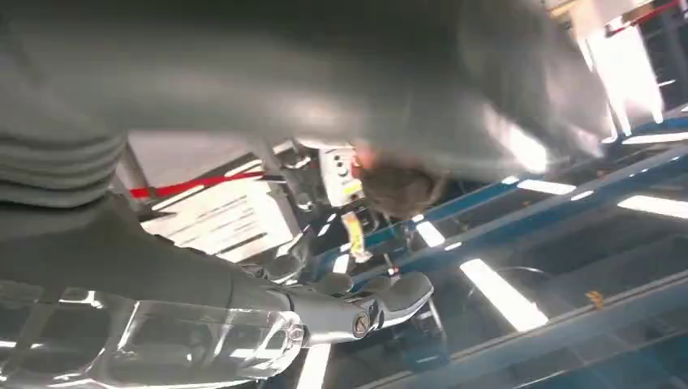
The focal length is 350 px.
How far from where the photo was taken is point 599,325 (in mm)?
1946

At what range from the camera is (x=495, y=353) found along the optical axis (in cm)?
199.8

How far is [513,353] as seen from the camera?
6.539 ft

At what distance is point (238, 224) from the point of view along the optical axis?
6028 mm

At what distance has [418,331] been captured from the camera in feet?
6.532
